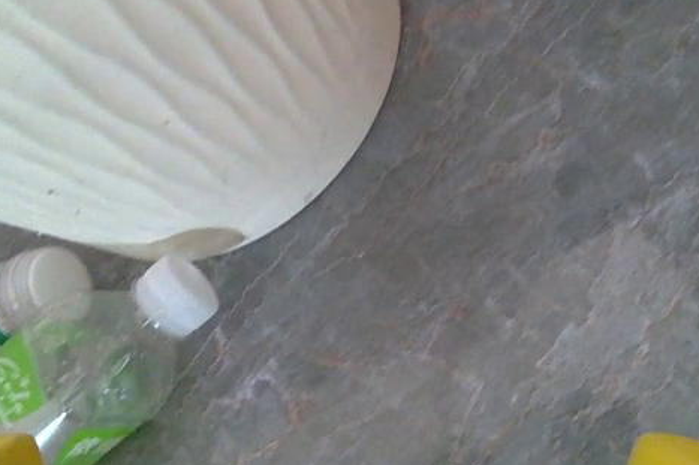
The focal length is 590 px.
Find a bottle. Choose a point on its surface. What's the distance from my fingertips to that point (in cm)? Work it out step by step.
Where the fingertips would meet: at (334, 460), depth ≈ 9.3 cm
Bottle: at (81, 376), depth ≈ 22.7 cm
Forward = object depth - fingertip depth = 22.7 - 9.3 = 13.4 cm
Right of the fingertips ≈ -9.8 cm
Down from the fingertips ≈ 1.8 cm
Distance = √(forward² + right² + down²) = √(13.4² + (-9.8)² + 1.8²) = 16.7 cm
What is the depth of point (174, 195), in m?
0.21
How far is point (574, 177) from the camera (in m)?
0.23
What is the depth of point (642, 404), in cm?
19.6
